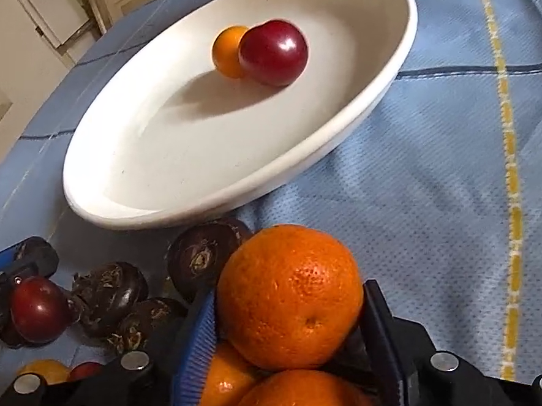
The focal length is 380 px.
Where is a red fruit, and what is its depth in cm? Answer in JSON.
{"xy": [274, 52], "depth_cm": 20.3}
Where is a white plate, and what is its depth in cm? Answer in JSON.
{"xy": [174, 143], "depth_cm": 24.1}
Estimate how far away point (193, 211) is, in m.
0.15
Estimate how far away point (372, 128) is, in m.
0.18
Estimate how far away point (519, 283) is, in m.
0.11
